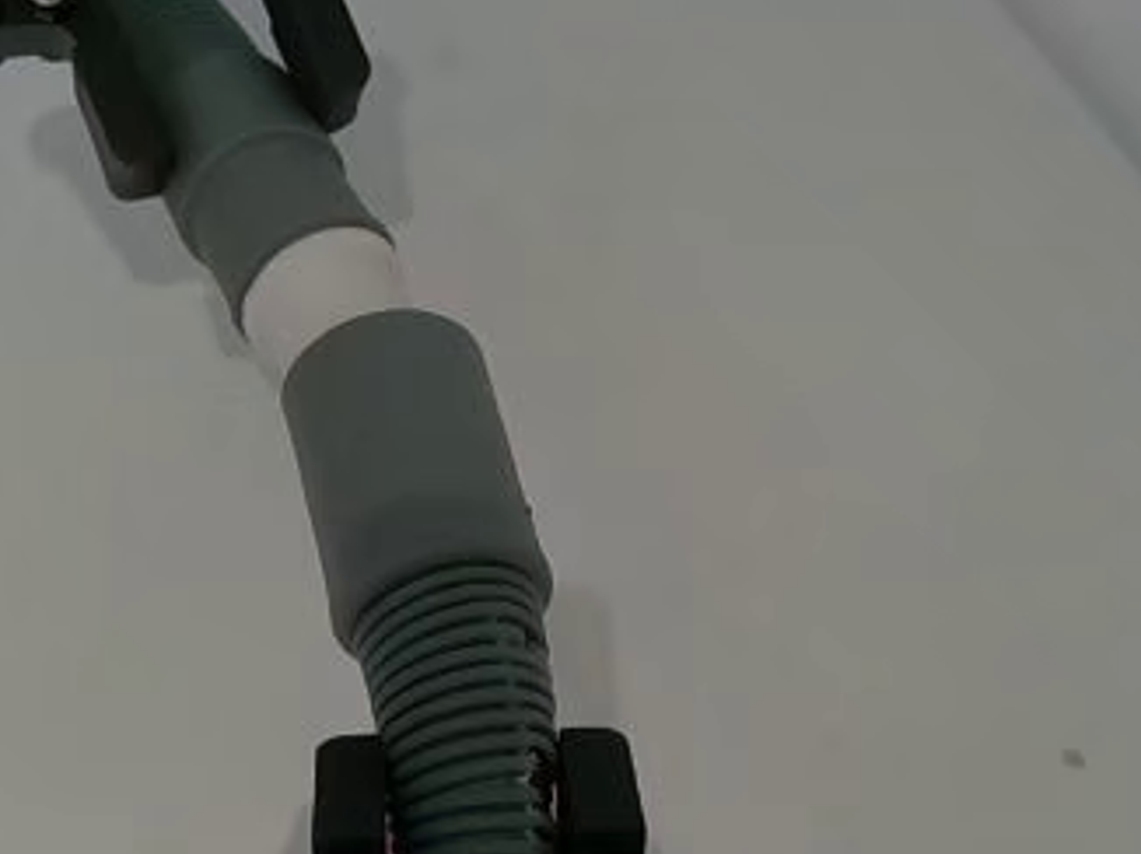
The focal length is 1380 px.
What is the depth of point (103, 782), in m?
0.26
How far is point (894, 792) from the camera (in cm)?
27.7
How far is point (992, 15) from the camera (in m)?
0.40
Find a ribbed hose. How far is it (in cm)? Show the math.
Location: (449, 645)
Edge pixels: (393, 821), (550, 809)
Apparent size = sqrt((550 - 393)^2 + (821 - 809)^2) = 157 px
Actual size ≈ 1.8 cm
Distance from the camera = focal length * actual size / apparent size = 1380 * 1.8 / 157 = 15.8 cm
